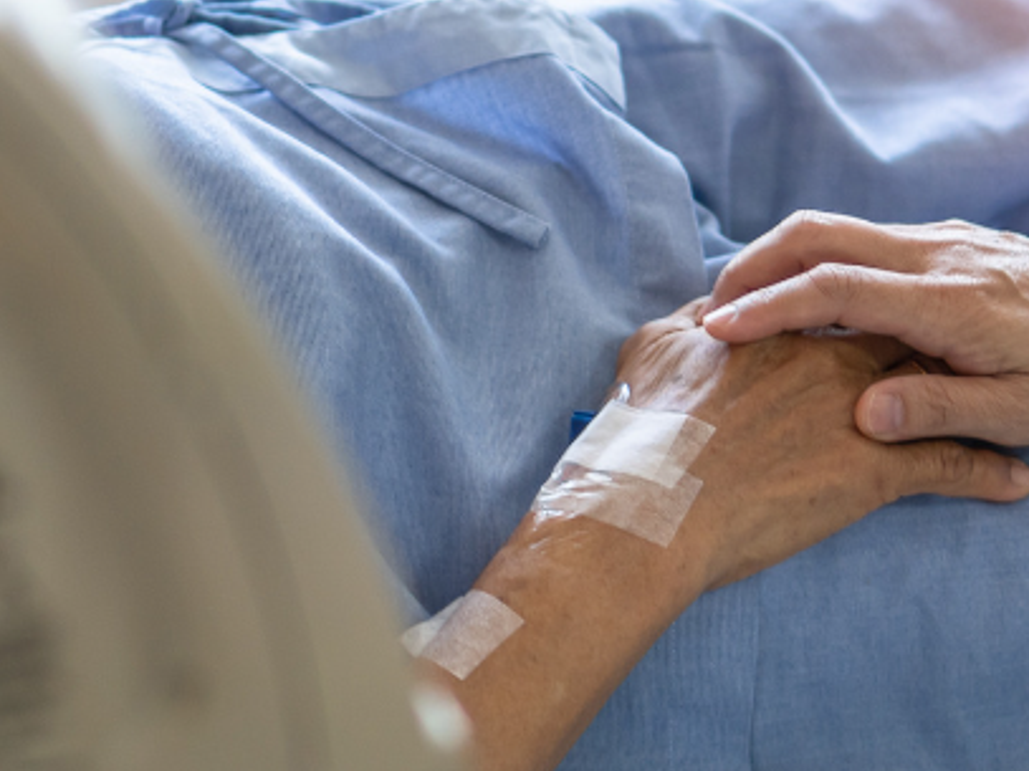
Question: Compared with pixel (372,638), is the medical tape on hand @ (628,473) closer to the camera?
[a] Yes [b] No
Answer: [b]

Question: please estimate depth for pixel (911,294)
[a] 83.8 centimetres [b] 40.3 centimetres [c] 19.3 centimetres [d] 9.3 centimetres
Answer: [a]

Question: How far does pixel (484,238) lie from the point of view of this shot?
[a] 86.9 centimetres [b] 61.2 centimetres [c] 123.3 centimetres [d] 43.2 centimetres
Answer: [a]

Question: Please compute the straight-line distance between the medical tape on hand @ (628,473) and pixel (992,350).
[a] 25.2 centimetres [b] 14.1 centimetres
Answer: [b]

